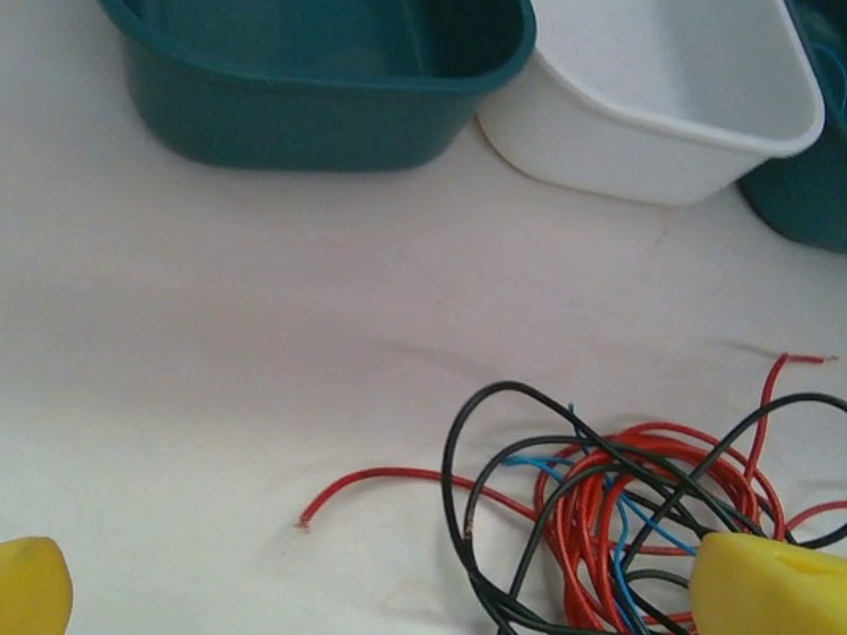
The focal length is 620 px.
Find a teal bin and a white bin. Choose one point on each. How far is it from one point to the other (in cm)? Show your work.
Teal bin: pixel (338, 84), depth: about 20.4 cm
White bin: pixel (668, 79), depth: about 36.9 cm
Gap in the image plane: about 20.2 cm
Depth gap = 36.9 - 20.4 = 16.5 cm
Straight-line distance = sqrt(gap in the image plane^2 + depth gap^2) = sqrt(20.2^2 + 16.5^2) = 26.1 cm
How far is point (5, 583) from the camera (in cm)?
8.0
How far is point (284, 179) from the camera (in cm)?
26.0
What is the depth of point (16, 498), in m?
0.18
